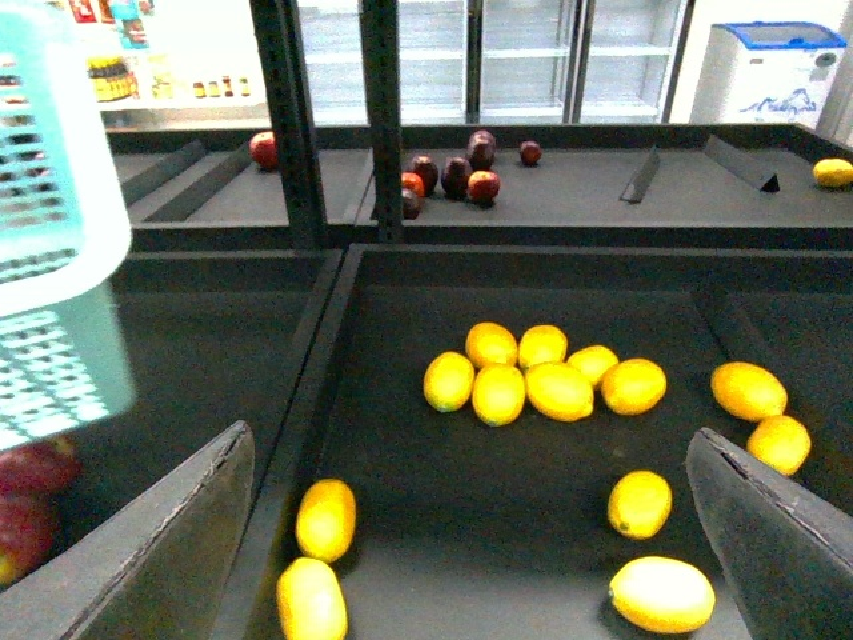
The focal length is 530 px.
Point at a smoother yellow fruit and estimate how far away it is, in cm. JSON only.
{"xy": [327, 507], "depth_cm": 50.9}
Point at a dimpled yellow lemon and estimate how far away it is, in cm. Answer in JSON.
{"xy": [489, 343], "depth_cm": 72.1}
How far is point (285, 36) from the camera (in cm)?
74.8
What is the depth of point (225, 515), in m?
0.087
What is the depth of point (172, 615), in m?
0.074
